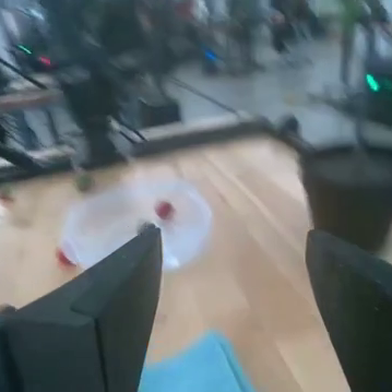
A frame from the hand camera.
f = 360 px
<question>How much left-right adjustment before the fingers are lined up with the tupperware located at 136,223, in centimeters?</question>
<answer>Left by 10 cm</answer>
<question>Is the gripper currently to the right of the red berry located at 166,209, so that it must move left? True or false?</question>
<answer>True</answer>
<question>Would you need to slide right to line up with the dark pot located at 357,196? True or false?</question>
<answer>True</answer>
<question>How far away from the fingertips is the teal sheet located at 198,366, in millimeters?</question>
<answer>179 mm</answer>
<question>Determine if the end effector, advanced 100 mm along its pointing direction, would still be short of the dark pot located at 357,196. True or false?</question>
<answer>True</answer>
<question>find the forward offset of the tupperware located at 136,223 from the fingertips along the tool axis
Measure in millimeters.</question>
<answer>346 mm</answer>
